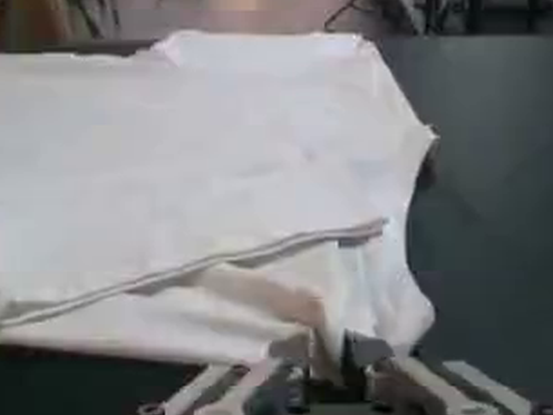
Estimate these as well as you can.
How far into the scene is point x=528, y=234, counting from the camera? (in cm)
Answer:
Around 28.5 cm.
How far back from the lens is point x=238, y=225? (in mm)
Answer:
288 mm from the camera.
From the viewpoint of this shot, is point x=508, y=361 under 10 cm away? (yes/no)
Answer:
No.
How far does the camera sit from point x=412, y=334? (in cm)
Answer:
About 22.9 cm from the camera.
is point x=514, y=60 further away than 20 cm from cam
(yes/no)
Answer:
Yes.
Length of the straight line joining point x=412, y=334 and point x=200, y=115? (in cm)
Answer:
It comes to 24.8 cm.
